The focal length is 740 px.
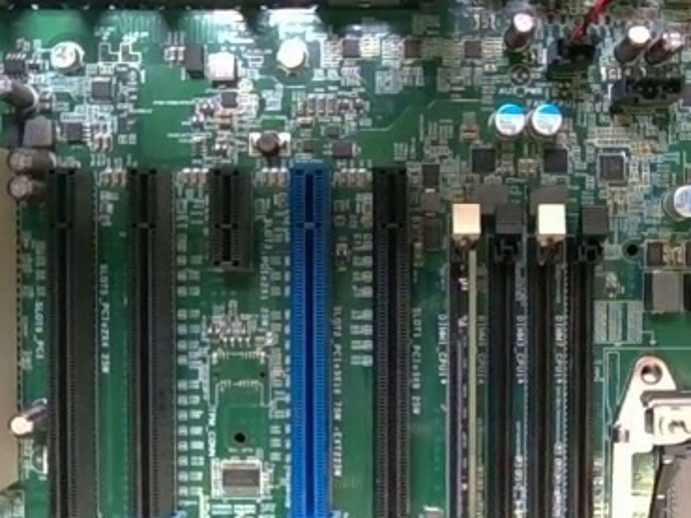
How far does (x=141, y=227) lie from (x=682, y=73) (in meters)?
0.145

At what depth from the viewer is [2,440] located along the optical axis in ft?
0.626

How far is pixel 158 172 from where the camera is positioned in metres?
0.190

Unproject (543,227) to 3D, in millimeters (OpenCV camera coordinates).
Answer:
(47, -7, 169)

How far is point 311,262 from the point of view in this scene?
0.613 feet

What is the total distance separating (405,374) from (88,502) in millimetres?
87

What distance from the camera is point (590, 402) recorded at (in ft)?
0.607

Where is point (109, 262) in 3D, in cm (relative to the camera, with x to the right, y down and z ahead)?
(-6.1, 0.1, 19.9)

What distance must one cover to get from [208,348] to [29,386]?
47 mm

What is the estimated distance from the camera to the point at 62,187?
19.1 cm

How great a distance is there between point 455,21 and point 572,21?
0.030 meters

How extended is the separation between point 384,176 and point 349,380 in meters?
0.054

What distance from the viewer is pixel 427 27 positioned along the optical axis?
0.631 feet

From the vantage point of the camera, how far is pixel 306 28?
0.640ft

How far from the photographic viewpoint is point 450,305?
0.189 m

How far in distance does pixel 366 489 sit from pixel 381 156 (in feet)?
0.286

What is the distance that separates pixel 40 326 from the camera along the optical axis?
0.200 meters

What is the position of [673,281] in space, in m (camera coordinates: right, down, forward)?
(0.084, 0.006, 0.181)
